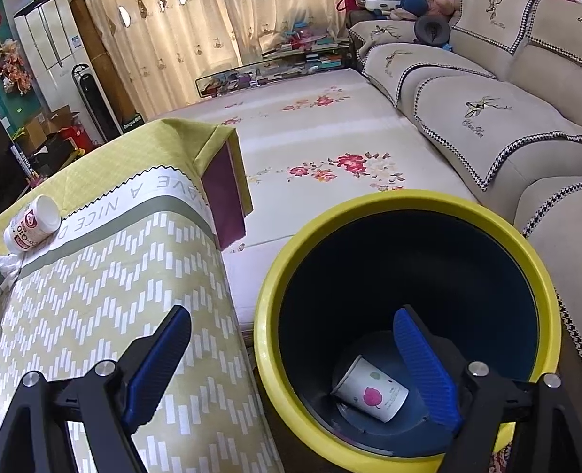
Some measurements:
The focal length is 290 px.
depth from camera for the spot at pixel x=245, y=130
Roughly 1.54 meters.
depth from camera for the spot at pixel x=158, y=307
Roughly 0.17 meters.
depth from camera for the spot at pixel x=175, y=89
Roughly 2.39 meters.
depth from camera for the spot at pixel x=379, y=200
Roughly 0.25 meters.
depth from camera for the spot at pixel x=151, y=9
Roughly 1.76 meters.
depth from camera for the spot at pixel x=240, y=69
Roughly 2.21 meters.
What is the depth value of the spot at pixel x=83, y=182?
Roughly 0.30 meters.
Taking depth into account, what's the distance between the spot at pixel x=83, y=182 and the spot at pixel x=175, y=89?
Roughly 2.64 meters.
